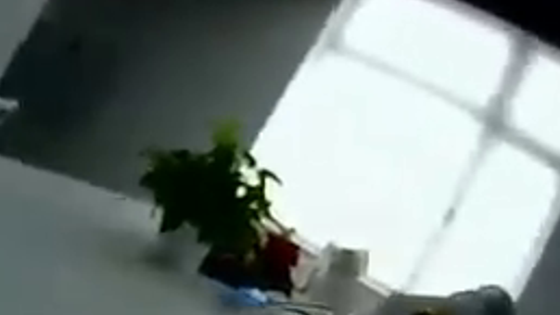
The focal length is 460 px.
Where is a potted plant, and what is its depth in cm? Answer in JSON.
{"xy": [209, 192], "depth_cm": 111.5}
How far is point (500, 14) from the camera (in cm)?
235.5
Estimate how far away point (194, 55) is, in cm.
271.2
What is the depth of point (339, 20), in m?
2.581
